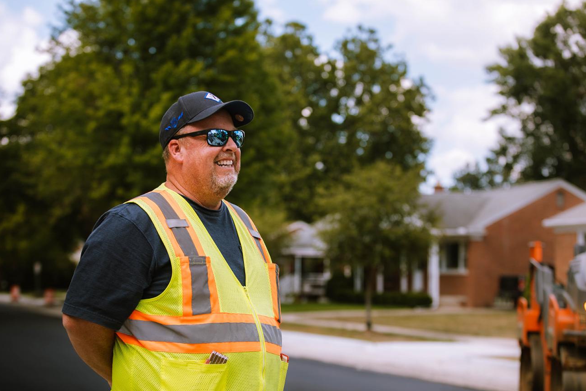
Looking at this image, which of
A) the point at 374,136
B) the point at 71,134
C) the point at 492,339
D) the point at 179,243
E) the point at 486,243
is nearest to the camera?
the point at 179,243

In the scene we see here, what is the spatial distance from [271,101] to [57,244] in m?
16.3

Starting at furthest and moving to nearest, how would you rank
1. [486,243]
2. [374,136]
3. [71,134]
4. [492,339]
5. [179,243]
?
1. [374,136]
2. [486,243]
3. [71,134]
4. [492,339]
5. [179,243]

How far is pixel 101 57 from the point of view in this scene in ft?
78.5

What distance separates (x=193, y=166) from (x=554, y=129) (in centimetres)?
4116

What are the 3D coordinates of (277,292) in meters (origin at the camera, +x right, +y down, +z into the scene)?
(-0.07, 0.42, 3.15)

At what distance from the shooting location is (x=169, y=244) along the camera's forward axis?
2.63 m

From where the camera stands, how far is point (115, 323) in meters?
2.59

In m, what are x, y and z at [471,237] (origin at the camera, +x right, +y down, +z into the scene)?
(8.17, 1.93, 33.31)

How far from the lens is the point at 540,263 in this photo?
9396 millimetres

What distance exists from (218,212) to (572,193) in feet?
112

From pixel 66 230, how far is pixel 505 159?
25.9 meters

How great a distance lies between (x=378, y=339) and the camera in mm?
18574

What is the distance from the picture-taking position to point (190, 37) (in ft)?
71.3

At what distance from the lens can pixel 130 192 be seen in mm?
22675

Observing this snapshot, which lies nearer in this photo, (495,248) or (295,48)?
(495,248)

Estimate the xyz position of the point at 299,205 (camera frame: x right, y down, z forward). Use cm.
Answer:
(39, 64, 4647)

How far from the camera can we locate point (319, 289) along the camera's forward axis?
37871 millimetres

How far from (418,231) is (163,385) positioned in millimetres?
18608

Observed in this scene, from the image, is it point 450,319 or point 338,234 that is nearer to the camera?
point 338,234

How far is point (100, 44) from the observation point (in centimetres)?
2440

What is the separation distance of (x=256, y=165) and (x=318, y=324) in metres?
5.38

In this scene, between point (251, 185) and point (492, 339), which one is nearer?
point (492, 339)
